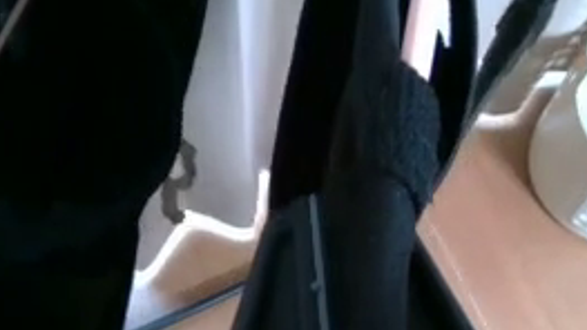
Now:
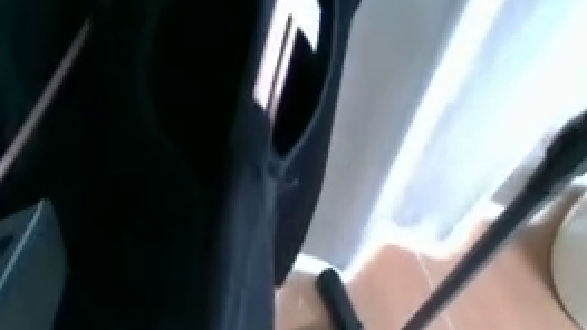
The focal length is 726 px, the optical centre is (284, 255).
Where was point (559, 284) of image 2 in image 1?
[536, 184]
